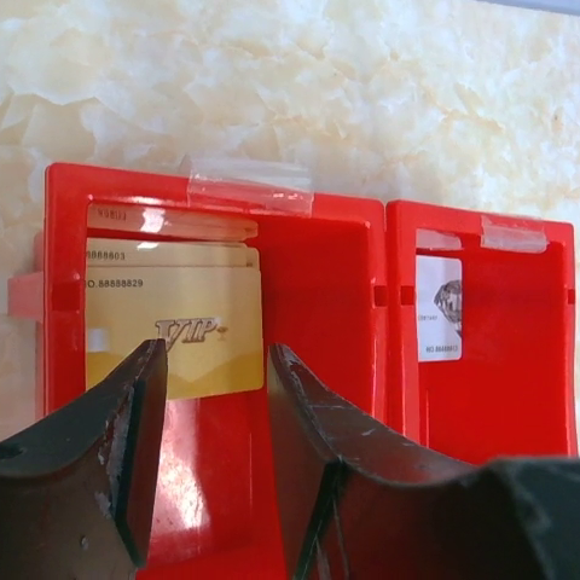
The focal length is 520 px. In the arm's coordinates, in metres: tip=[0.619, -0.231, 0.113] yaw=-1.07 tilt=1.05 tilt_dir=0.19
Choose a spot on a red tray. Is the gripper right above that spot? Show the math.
Red tray: pixel (335, 320)
Where the gripper would land: (122, 353)
Error right in the picture ≈ 0.064 m
Error up in the picture ≈ 0.013 m
Picture right, in the arm's axes = (cos(yaw), sin(yaw)) = (cos(-1.07), sin(-1.07)) = (0.480, -0.877)
Picture up, in the arm's axes = (-sin(yaw), cos(yaw)) = (0.877, 0.480)
Move = error right × picture right + error up × picture up = 0.064 × (0.480, -0.877) + 0.013 × (0.877, 0.480) = (0.042, -0.050) m
Goal = tip + move = (0.619, -0.231) + (0.042, -0.050) = (0.661, -0.281) m
Distance to move = √(0.042² + (-0.050)²) = 0.065 m
Lined up (within 0.02 m)? 0.065 ≥ 0.02, so no
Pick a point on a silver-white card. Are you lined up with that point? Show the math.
Silver-white card: pixel (438, 308)
Where the gripper would land: (122, 353)
Error right in the picture ≈ 0.160 m
Error up in the picture ≈ 0.022 m
Picture right, in the arm's axes = (cos(yaw), sin(yaw)) = (cos(-1.07), sin(-1.07)) = (0.480, -0.877)
Picture up, in the arm's axes = (-sin(yaw), cos(yaw)) = (0.877, 0.480)
Move = error right × picture right + error up × picture up = 0.160 × (0.480, -0.877) + 0.022 × (0.877, 0.480) = (0.096, -0.130) m
Goal = tip + move = (0.619, -0.231) + (0.096, -0.130) = (0.715, -0.361) m
Distance to move = √(0.096² + (-0.130)²) = 0.162 m
Lined up (within 0.02 m)? 0.162 ≥ 0.02, so no
